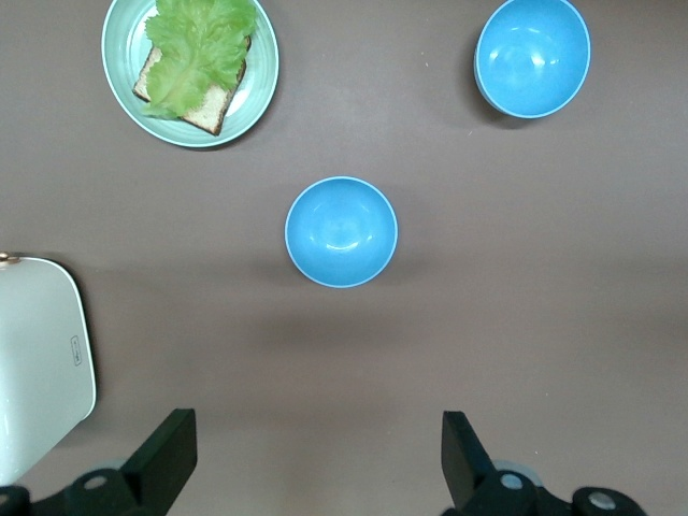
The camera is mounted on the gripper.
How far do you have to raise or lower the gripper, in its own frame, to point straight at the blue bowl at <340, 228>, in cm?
7.3 cm up
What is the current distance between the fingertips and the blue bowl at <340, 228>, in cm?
39.1 cm
